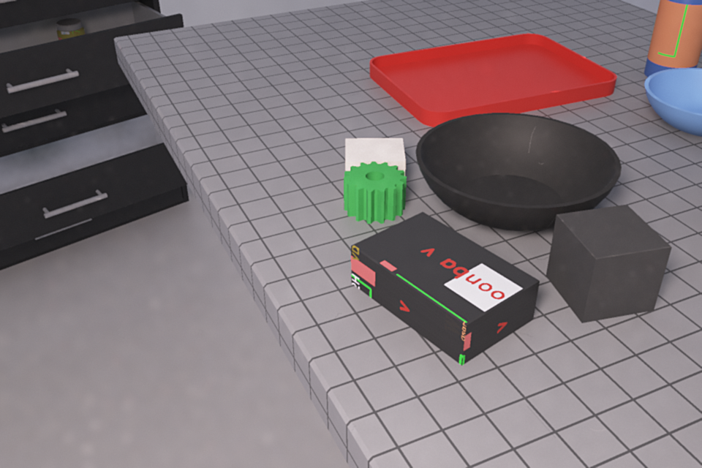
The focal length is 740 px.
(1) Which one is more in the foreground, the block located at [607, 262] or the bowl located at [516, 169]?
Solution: block
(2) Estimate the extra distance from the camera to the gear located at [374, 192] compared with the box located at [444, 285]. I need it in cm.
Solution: 8.9
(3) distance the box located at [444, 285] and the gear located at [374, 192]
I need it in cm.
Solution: 10.8
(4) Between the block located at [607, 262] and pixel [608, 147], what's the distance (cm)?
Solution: 13.3
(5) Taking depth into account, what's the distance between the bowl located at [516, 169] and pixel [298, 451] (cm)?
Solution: 103.6
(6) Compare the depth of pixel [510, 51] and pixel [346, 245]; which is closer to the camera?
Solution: pixel [346, 245]
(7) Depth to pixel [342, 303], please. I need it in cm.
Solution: 40.7
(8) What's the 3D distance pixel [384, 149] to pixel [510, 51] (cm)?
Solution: 27.4
